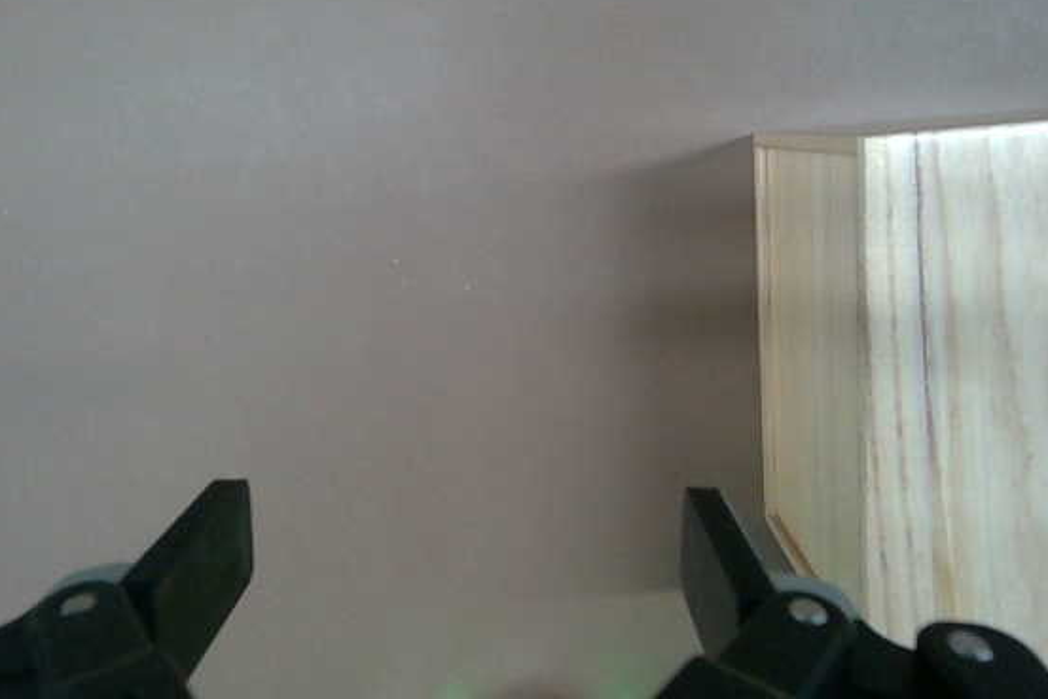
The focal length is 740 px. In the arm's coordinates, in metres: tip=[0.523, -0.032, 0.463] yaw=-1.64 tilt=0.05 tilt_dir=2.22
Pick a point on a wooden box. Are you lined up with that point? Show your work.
Wooden box: pixel (939, 258)
Where the gripper would land: (522, 260)
Gap right in the image ≈ 0.238 m
Gap up in the image ≈ 0.027 m
Image right, in the arm's axes = (cos(yaw), sin(yaw)) = (cos(-1.64), sin(-1.64)) = (-0.069, -0.998)
Image up, in the arm's axes = (-sin(yaw), cos(yaw)) = (0.998, -0.069)
Move = gap right × image right + gap up × image up = 0.238 × (-0.069, -0.998) + 0.027 × (0.998, -0.069) = (0.011, -0.239) m
New position = tip + move = (0.523, -0.032) + (0.011, -0.239) = (0.534, -0.271) m
Distance to move = √(0.011² + (-0.239)²) = 0.239 m
Lined up (within 0.02 m)? 0.239 ≥ 0.02, so no
